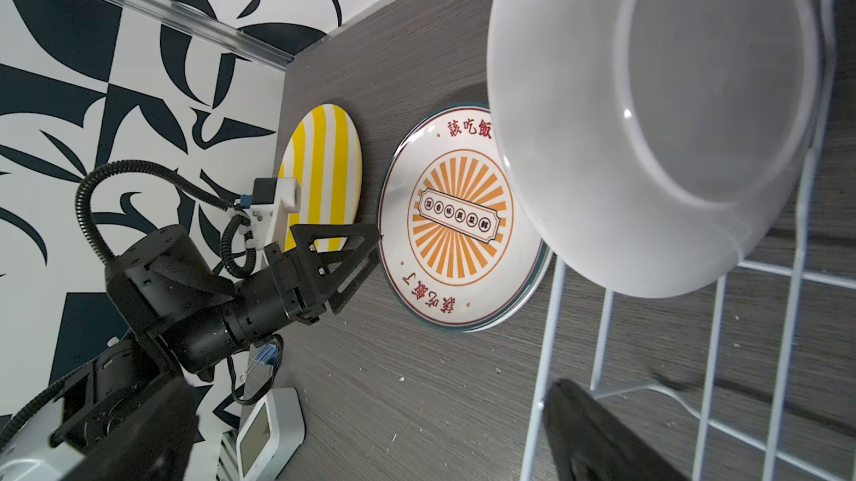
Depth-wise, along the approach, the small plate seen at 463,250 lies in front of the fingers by 0.231 m.
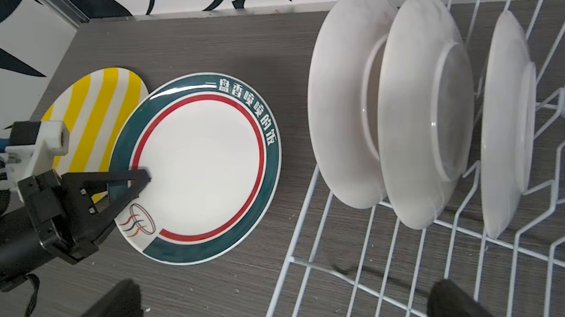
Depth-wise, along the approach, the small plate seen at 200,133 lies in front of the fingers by 0.260 m.
